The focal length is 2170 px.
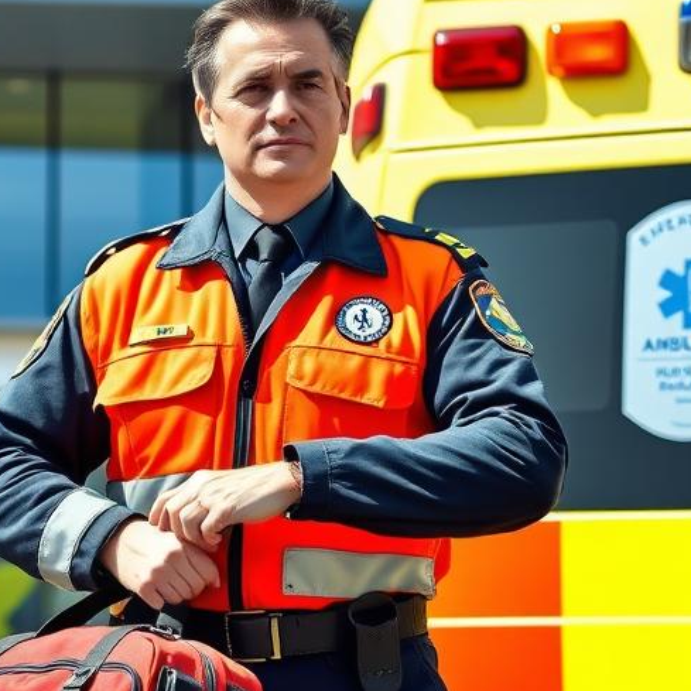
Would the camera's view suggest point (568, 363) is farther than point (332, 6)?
Yes

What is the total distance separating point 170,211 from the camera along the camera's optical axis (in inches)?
669

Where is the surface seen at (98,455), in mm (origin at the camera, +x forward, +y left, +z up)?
(2966, 339, -151)

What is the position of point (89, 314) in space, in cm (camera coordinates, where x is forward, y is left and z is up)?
(292, 35, 4)

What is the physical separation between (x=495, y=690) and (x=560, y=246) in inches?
34.5

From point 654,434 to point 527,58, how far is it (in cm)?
81

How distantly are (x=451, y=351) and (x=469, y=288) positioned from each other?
0.11 m

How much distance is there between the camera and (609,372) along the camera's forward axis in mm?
4232

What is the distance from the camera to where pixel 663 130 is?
4.31 meters

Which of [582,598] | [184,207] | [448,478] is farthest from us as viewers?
[184,207]

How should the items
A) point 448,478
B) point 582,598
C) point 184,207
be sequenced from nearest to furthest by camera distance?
point 448,478
point 582,598
point 184,207

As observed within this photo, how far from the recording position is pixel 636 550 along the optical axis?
4.11 metres

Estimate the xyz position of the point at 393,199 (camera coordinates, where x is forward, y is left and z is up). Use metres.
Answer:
(4.44, -0.10, 0.30)

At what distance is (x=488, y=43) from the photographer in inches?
173

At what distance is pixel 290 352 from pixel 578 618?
1.49 meters

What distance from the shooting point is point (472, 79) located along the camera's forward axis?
4.40 m

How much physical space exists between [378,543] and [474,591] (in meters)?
1.44

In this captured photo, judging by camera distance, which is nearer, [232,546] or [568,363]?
[232,546]

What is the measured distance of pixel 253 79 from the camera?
2.84m

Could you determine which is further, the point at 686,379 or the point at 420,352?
the point at 686,379

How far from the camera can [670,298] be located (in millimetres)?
4261

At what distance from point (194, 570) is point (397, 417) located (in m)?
0.37

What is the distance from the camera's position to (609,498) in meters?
4.15
